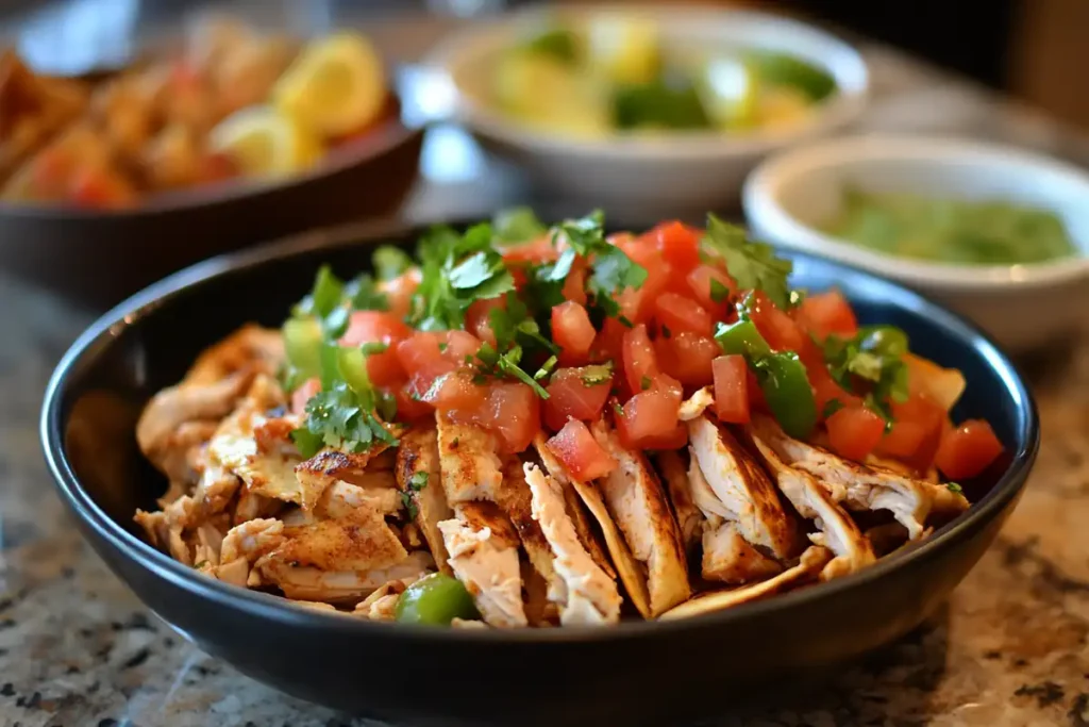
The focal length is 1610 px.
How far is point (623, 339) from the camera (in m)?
0.402
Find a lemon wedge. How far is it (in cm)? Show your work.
Location: (333, 85)
Edge pixels: (280, 108), (381, 64)
Apparent span = √((381 - 280)² + (108 - 64)²) = 110 px
Real span ≈ 4.3 cm
Depth = focal length × real span / apparent span = 1610 × 4.3 / 110 = 62.9 cm
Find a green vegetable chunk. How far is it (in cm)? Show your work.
Location: (787, 393)
Edge pixels: (771, 354), (807, 436)
Apparent span = √((807 - 771)² + (436 - 354)²) = 90 px
Real span ≈ 2.2 cm
Depth = focal length × real span / apparent span = 1610 × 2.2 / 90 = 39.4 cm
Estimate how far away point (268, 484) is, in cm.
39.2
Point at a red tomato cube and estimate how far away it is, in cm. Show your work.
Location: (581, 452)
Edge pixels: (558, 432), (605, 475)
Apparent span = √((605 - 558)² + (475 - 432)²) = 64 px
Real span ≈ 1.5 cm
Depth = focal length × real span / apparent span = 1610 × 1.5 / 64 = 37.7 cm
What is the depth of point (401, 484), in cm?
39.1
